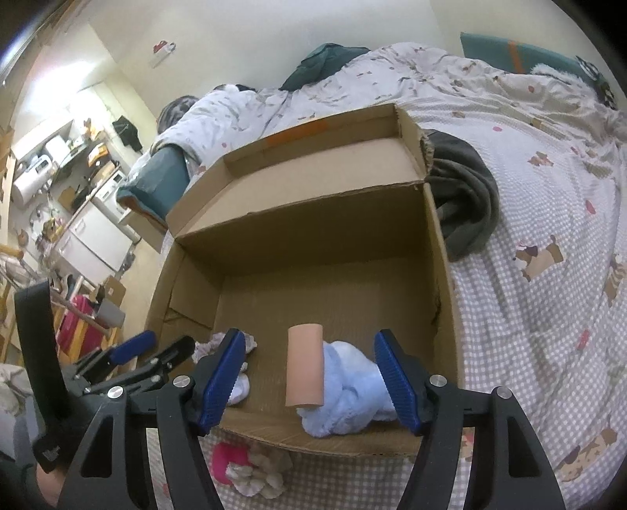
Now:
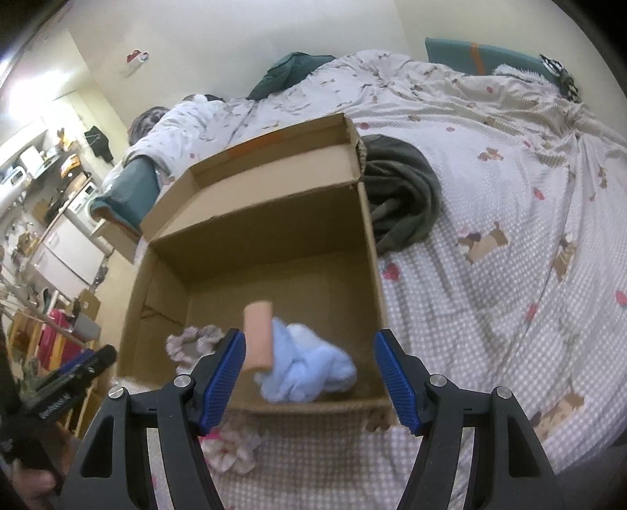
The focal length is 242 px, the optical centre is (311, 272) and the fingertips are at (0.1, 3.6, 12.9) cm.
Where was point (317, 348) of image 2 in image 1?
[369, 375]
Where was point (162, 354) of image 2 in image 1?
[187, 363]
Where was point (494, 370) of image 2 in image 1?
[544, 402]
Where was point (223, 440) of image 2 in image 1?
[252, 466]
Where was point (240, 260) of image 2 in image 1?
[280, 261]
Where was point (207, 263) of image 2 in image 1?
[241, 262]
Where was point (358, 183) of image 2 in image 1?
[424, 184]
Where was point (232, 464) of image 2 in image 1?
[260, 489]
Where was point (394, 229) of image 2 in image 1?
[452, 236]
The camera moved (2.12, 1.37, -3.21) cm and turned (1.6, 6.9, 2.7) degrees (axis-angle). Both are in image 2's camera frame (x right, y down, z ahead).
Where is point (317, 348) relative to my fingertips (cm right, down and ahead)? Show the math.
In image 1: (369, 375)
Lens distortion: too large to triangulate
Estimated depth ≈ 18.6 cm
Right of the camera ≈ 0.5 cm
Down from the camera ≈ 6.1 cm
From the fingertips = (right, down, depth) - fingertips = (0.5, 6.1, 18.6) - (0.1, 3.6, 12.9) = (0.4, 2.5, 5.7) cm
Would the fingertips close on that exact spot? no
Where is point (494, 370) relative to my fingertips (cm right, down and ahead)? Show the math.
In image 1: (544, 402)
Lens distortion: too large to triangulate
Estimated depth ≈ 15.6 cm
Right of the camera ≈ 16.4 cm
Down from the camera ≈ 8.8 cm
From the fingertips = (right, down, depth) - fingertips = (16.4, 8.8, 15.6) - (0.1, 3.6, 12.9) = (16.3, 5.2, 2.7) cm
Would the fingertips close on that exact spot? no
